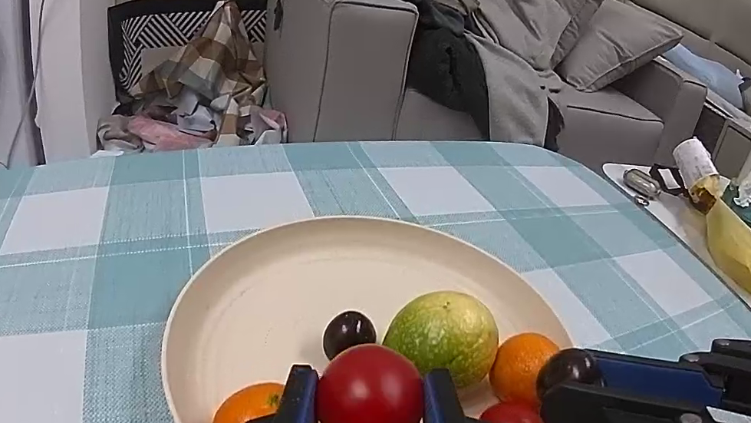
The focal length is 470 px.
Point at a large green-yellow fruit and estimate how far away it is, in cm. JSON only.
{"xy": [449, 328], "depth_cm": 19.1}
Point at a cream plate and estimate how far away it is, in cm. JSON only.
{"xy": [252, 315], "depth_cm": 23.2}
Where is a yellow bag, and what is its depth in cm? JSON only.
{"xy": [742, 256], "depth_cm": 49.1}
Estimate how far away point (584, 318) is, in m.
0.280
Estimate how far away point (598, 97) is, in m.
1.224
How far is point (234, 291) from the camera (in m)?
0.238
